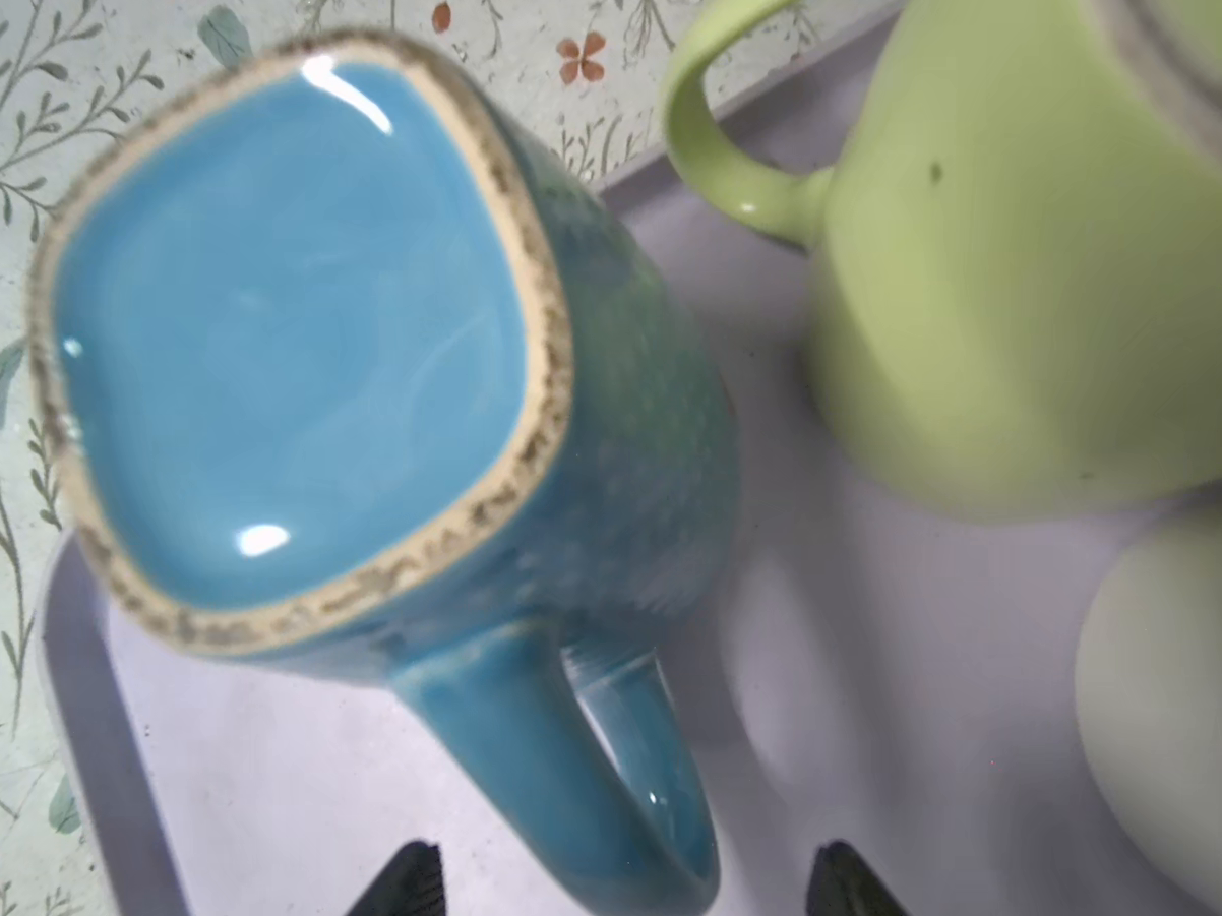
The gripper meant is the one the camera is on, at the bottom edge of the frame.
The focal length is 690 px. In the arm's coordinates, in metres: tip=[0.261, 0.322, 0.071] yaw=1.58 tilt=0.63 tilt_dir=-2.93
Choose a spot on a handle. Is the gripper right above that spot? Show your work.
Handle: pixel (618, 832)
Where the gripper would land: (619, 880)
Error right in the picture ≈ 0.002 m
Error up in the picture ≈ 0.010 m
Picture right, in the arm's axes = (cos(yaw), sin(yaw)) = (cos(1.58), sin(1.58)) = (-0.009, 1.000)
Picture up, in the arm's axes = (-sin(yaw), cos(yaw)) = (-1.000, -0.009)
Move = error right × picture right + error up × picture up = 0.002 × (-0.009, 1.000) + 0.010 × (-1.000, -0.009) = (-0.010, 0.002) m
New position = tip + move = (0.261, 0.322) + (-0.010, 0.002) = (0.251, 0.324) m
Length of the move = √((-0.010)² + 0.002²) = 0.010 m
Lined up (within 0.02 m)? 0.010 < 0.02, so yes
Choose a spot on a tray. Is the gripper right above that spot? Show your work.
Tray: pixel (869, 667)
Where the gripper would land: (619, 880)
Error right in the picture ≈ 0.046 m
Error up in the picture ≈ 0.023 m
Picture right, in the arm's axes = (cos(yaw), sin(yaw)) = (cos(1.58), sin(1.58)) = (-0.009, 1.000)
Picture up, in the arm's axes = (-sin(yaw), cos(yaw)) = (-1.000, -0.009)
Move = error right × picture right + error up × picture up = 0.046 × (-0.009, 1.000) + 0.023 × (-1.000, -0.009) = (-0.023, 0.046) m
New position = tip + move = (0.261, 0.322) + (-0.023, 0.046) = (0.238, 0.368) m
Length of the move = √((-0.023)² + 0.046²) = 0.051 m
Lined up (within 0.02 m)? 0.051 ≥ 0.02, so no
